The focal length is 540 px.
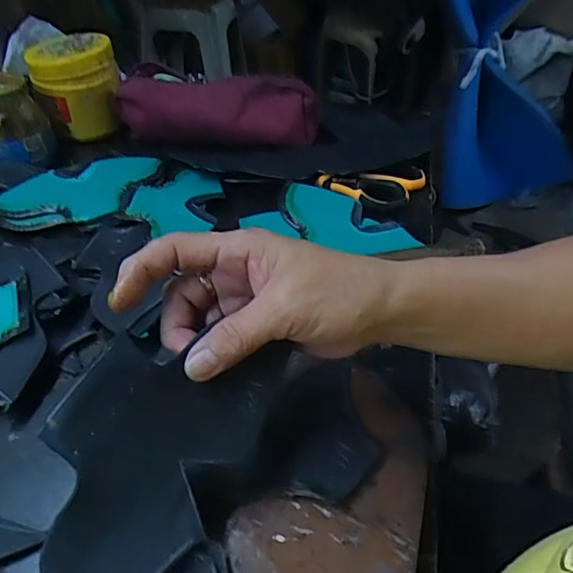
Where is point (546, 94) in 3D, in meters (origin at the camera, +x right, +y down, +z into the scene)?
(0.786, -0.581, 1.647)

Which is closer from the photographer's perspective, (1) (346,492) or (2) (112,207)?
(1) (346,492)

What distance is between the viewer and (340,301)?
0.270 m

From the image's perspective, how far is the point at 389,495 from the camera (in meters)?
0.303

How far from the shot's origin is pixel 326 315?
0.266 metres

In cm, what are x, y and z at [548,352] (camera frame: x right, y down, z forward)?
(15.5, 3.9, 32.1)

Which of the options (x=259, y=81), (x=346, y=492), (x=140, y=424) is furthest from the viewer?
(x=259, y=81)

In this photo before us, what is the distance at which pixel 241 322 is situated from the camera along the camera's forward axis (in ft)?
0.886

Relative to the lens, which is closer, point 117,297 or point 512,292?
point 117,297

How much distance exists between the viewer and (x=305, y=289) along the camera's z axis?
26.7 centimetres

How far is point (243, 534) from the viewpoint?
0.289m

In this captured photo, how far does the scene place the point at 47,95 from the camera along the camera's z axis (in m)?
0.599

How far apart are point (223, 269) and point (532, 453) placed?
37.40 inches

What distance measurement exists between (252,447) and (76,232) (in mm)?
300

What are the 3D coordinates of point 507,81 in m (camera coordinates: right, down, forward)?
(0.648, -0.600, 1.593)

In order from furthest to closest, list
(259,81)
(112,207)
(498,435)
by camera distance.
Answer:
(498,435)
(259,81)
(112,207)

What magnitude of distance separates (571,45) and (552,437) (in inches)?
48.32

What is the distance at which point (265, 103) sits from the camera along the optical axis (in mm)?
603

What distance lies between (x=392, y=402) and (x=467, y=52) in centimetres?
151.4

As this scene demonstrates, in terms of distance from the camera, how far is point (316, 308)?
0.871ft

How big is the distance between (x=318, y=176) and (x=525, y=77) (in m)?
1.388

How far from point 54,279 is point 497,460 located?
915 mm
